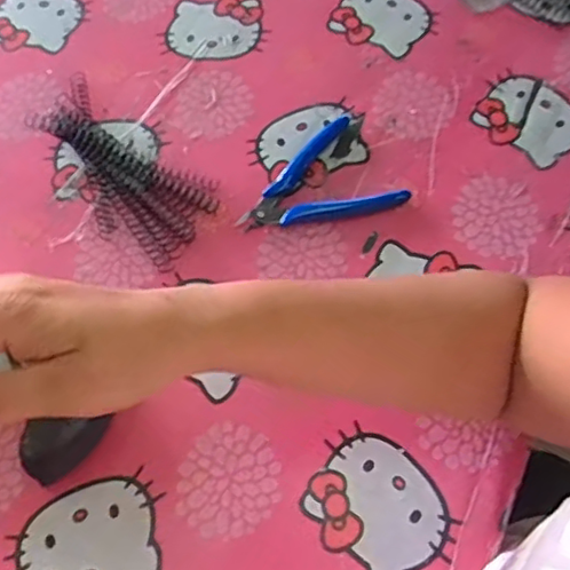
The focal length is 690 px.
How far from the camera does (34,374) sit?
9.80 inches

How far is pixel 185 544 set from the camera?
0.416 metres

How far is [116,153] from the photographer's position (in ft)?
1.685

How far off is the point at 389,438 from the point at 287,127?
246 millimetres

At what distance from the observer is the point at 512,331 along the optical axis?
363 millimetres

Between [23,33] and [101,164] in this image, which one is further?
[23,33]

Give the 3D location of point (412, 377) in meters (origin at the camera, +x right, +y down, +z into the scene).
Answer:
(0.066, 0.048, 0.371)

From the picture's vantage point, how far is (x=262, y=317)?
0.309 meters

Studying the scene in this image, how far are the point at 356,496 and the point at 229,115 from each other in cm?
30.0

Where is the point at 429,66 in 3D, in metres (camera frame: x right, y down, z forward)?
(0.117, -0.176, 0.558)

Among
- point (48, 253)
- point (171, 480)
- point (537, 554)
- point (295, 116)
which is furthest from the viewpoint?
point (295, 116)

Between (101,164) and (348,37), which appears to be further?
(348,37)

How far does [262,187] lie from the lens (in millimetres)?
517

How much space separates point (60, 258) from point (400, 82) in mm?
301

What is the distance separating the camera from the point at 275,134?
0.534 m

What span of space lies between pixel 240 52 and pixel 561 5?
0.899 feet

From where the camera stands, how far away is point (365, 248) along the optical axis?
1.628 feet

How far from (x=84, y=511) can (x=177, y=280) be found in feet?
0.525

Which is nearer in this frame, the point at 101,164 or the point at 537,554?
the point at 537,554

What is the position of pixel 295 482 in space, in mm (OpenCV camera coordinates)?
(6, 120, 432)

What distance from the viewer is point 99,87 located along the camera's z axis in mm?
548

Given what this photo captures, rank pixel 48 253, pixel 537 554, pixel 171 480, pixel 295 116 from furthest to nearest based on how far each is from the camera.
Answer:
pixel 295 116, pixel 48 253, pixel 171 480, pixel 537 554

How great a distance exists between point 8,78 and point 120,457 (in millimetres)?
331
